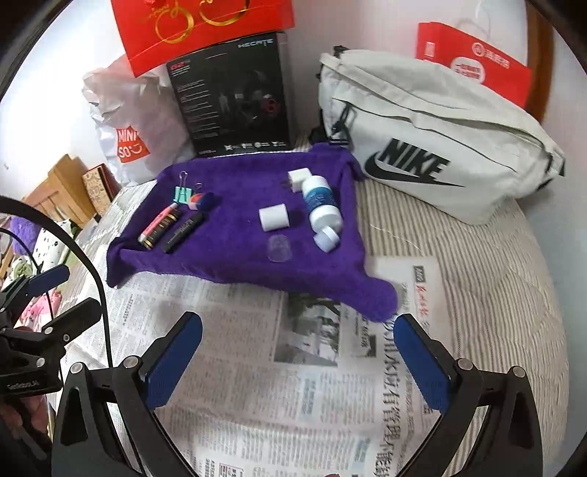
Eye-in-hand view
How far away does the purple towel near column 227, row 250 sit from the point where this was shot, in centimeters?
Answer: That's 27.2 cm.
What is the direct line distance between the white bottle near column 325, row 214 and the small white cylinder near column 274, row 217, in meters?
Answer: About 0.061 m, straight-line.
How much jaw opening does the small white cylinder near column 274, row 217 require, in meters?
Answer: Maybe 0.034 m.
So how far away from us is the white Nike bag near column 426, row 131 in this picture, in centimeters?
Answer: Somewhere near 22.1 cm.
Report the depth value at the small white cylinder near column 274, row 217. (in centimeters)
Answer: I'd say 26.4 cm.
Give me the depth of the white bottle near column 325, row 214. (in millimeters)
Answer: Roughly 245 mm.
